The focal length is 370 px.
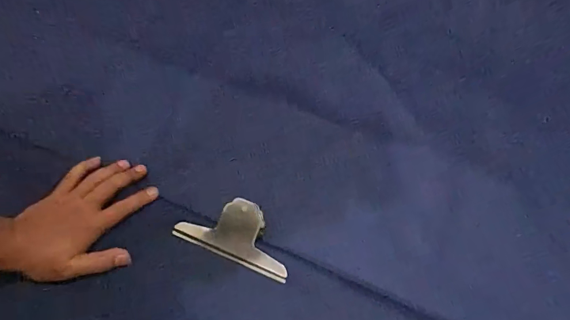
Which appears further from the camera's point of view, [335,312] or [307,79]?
[307,79]

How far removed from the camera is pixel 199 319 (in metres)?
0.408

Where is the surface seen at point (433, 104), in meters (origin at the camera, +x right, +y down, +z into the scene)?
(0.194, -0.073, 0.483)

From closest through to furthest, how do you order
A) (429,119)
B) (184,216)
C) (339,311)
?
(339,311), (184,216), (429,119)

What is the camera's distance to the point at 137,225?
0.434 m

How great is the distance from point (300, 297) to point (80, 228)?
0.256m

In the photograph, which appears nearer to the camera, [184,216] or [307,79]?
[184,216]

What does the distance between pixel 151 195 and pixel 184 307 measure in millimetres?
136

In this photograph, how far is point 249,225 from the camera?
422 mm

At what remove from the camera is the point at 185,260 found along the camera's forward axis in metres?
0.426

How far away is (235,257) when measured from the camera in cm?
42.2

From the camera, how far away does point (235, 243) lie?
424 mm

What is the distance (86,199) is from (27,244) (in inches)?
2.93

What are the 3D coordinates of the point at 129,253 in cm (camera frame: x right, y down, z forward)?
(-17.8, 10.7, 42.2)

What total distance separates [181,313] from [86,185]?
0.187 meters

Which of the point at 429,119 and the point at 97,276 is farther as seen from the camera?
the point at 429,119

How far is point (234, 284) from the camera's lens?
1.361 feet

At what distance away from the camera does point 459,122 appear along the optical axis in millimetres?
482

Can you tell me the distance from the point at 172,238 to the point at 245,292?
0.348 feet

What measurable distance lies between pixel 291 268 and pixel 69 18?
103.3 cm

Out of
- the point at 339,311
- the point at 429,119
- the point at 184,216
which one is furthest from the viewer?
the point at 429,119

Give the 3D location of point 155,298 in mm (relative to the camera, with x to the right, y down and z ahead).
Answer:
(-146, 156, 414)

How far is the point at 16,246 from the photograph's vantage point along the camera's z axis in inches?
14.44
